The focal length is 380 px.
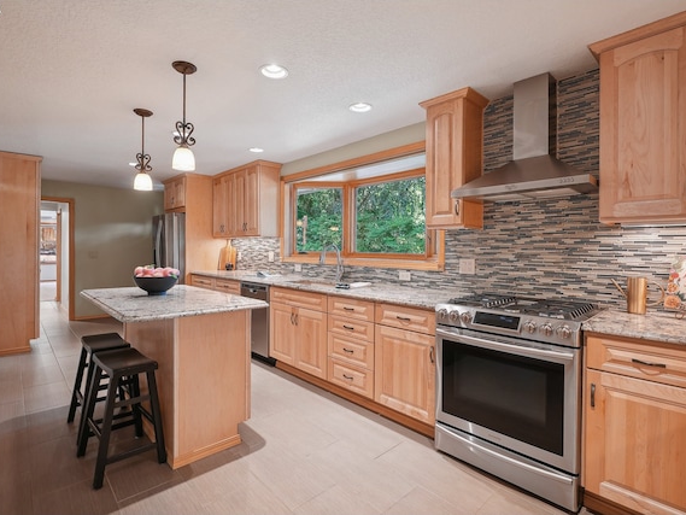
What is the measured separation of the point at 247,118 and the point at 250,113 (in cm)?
12

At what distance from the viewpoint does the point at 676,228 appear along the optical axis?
2.11 metres

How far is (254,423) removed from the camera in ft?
8.71

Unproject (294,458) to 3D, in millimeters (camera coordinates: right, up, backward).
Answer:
(-289, -1197, -2234)

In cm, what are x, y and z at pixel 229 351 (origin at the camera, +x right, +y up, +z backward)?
(-71, -59, -235)

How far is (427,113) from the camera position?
9.23 feet

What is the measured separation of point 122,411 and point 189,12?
8.63ft

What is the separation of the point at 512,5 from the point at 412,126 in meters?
1.57

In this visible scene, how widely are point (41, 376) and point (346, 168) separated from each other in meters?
3.58

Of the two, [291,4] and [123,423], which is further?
[123,423]

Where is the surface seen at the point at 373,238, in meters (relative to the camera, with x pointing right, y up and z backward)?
(0.31, 0.20, -3.98)

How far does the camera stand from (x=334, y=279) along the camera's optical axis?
4050 mm

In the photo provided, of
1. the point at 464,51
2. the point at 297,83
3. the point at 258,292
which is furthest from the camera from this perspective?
the point at 258,292

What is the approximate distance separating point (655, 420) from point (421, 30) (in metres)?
2.10

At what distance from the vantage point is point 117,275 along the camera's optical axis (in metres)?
6.73

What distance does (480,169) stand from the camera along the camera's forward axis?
282 centimetres

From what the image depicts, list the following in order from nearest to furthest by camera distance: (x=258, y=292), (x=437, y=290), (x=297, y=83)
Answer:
1. (x=297, y=83)
2. (x=437, y=290)
3. (x=258, y=292)

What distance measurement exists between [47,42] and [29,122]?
5.60 feet

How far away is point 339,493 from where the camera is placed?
194cm

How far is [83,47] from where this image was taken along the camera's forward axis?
2.03m

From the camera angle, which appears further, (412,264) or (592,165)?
(412,264)

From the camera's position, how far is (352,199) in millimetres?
4209

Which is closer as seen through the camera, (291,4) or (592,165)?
(291,4)
